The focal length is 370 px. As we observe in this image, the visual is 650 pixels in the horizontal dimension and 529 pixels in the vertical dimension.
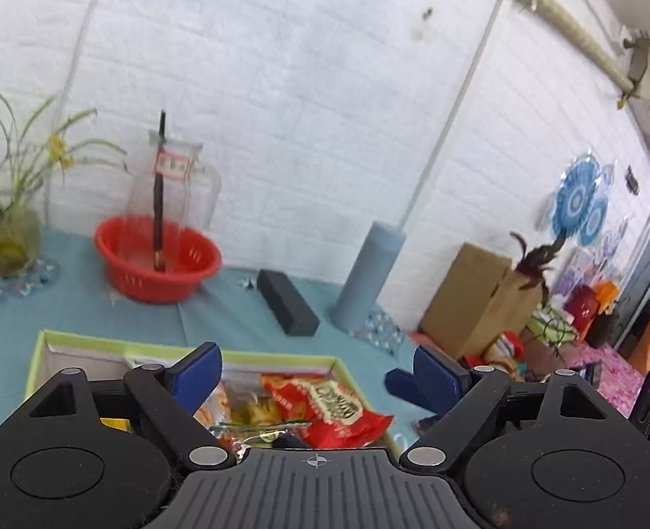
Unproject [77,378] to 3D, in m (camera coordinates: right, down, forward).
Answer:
(-0.067, 0.031, 0.081)

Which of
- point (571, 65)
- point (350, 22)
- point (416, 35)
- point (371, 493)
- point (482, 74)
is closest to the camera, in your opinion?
point (371, 493)

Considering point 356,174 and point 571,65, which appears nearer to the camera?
point 356,174

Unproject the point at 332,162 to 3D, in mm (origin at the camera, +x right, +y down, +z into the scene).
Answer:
(14, -180, 642)

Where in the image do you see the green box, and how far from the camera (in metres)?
(66, 340), 0.234 metres

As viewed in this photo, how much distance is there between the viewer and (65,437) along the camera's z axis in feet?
0.184

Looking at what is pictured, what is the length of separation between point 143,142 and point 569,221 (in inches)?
49.10

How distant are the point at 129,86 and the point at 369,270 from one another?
1.539 ft

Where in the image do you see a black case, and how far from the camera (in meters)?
(287, 308), 0.552 meters

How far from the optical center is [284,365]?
13.46 inches

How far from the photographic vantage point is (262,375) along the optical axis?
1.014 ft

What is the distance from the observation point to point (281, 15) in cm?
47.6

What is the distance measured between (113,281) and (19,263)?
5.54 inches

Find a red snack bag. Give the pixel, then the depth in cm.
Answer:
(329, 405), 28.3 cm

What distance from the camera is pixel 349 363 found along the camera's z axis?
1.748 feet

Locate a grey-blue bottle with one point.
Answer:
(369, 278)

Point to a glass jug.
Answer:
[175, 189]

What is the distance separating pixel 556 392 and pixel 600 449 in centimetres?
2.7

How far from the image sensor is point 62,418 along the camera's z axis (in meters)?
0.062

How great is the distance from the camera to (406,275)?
2.789 ft

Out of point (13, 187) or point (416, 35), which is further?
point (416, 35)

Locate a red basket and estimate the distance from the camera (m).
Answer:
(157, 286), 0.437 m

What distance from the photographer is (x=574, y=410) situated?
0.076m
